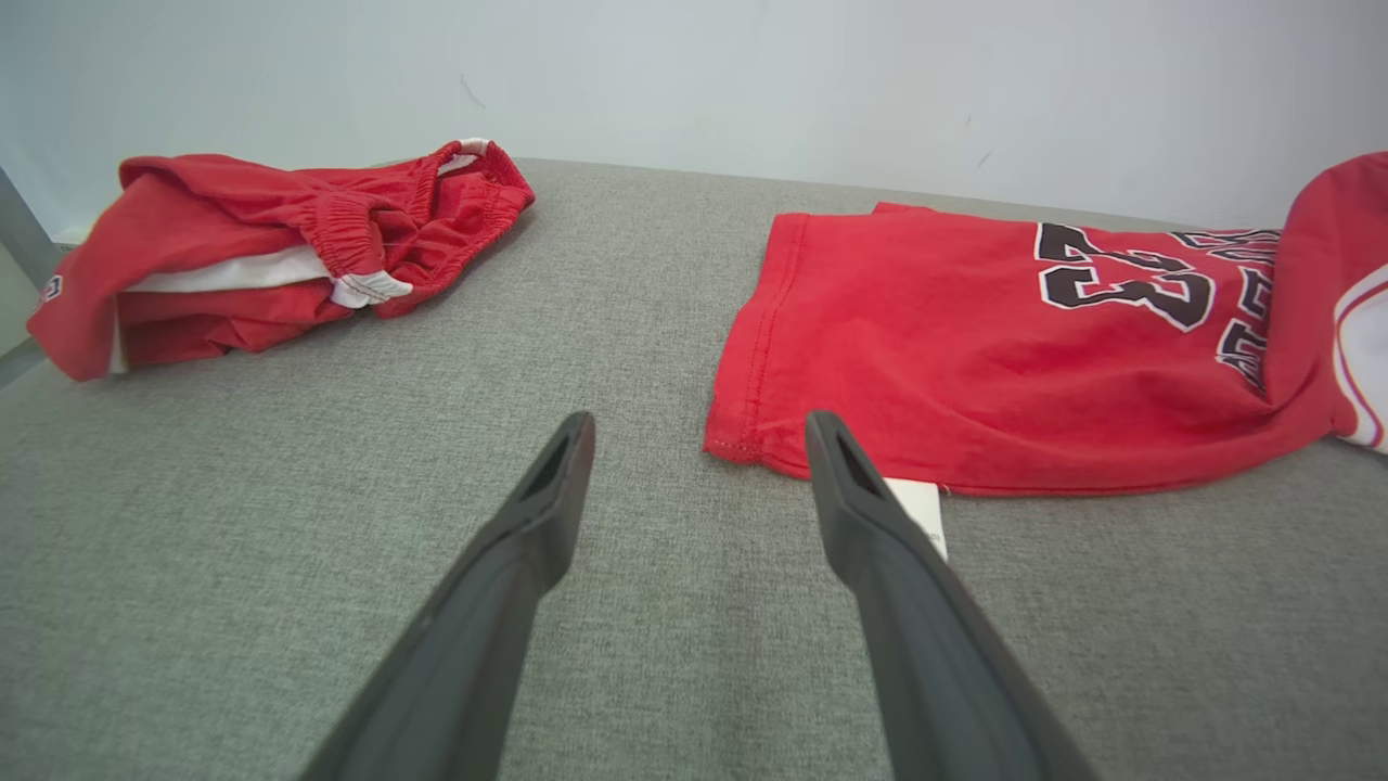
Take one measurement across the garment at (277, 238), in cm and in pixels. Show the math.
True size ≈ 7.2 cm
Edge pixels: (265, 166), (293, 336)
Apparent size = sqrt((293 - 265)^2 + (336 - 166)^2) = 172 px
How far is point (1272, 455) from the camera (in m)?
0.185
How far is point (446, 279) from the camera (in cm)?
24.3
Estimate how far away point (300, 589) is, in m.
0.154
